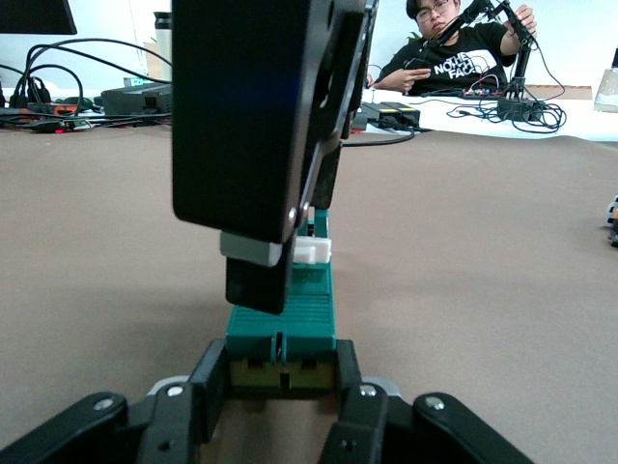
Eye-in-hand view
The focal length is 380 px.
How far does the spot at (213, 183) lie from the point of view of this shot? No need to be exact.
Maybe 10 cm.

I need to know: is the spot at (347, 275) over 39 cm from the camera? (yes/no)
no

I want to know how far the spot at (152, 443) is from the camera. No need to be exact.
I'd estimate 9 cm.

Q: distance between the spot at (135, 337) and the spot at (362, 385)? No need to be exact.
The distance is about 12 cm.

